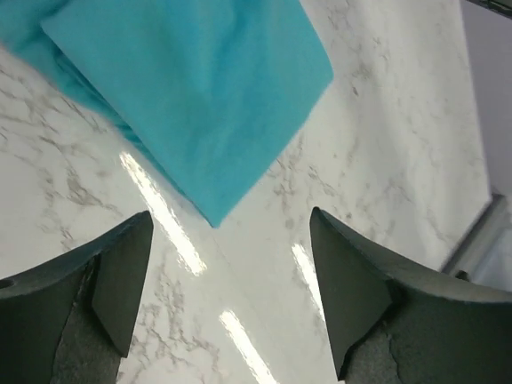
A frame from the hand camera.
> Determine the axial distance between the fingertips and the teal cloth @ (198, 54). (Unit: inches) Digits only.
6.1
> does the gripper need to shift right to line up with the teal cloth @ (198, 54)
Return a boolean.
false
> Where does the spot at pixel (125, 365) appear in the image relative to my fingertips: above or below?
below
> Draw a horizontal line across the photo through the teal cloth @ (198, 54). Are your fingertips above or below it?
below
